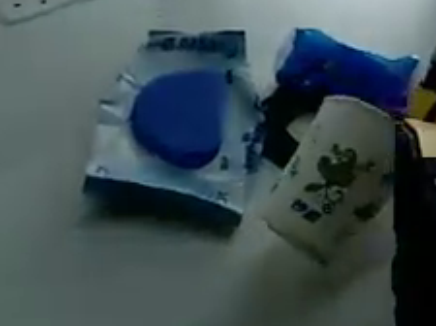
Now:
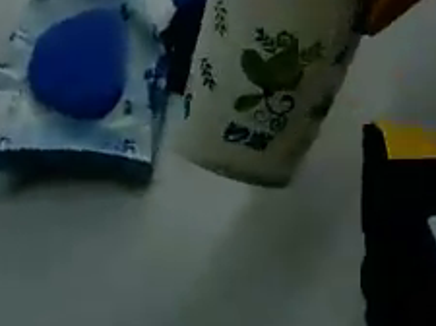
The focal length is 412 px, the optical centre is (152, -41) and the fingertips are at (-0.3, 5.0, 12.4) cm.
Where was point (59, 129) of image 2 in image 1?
[157, 170]
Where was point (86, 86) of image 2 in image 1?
[186, 137]
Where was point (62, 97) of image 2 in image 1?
[163, 143]
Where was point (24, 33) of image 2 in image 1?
[131, 78]
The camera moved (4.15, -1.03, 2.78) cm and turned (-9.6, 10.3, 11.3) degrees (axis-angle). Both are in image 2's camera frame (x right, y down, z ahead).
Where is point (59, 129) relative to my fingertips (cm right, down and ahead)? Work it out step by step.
In image 1: (157, 170)
Lens distortion: too large to triangulate
Depth by eye ≈ 25.5 cm
Right of the camera ≈ -6.3 cm
Down from the camera ≈ 11.4 cm
From the fingertips = (right, down, depth) − fingertips = (-6.3, 11.4, 25.5) − (-0.3, 5.0, 12.4) = (-6.0, 6.4, 13.1) cm
Would the fingertips close on that exact spot? no
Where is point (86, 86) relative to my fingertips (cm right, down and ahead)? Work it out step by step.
In image 1: (186, 137)
Lens distortion: too large to triangulate
Depth by eye ≈ 28.3 cm
Right of the camera ≈ -4.8 cm
Down from the camera ≈ 9.1 cm
From the fingertips = (right, down, depth) − fingertips = (-4.8, 9.1, 28.3) − (-0.3, 5.0, 12.4) = (-4.5, 4.1, 15.9) cm
Would the fingertips close on that exact spot? no
